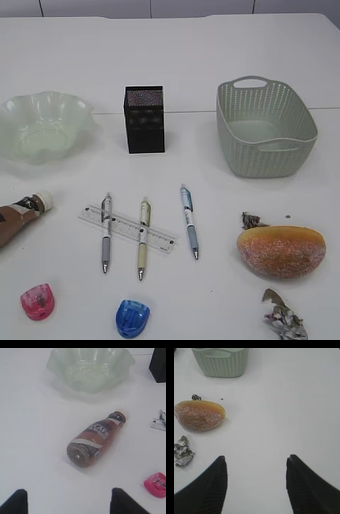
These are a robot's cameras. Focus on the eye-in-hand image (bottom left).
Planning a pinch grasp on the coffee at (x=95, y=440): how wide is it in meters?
0.055 meters
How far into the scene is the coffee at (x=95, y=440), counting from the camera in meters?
0.384 meters
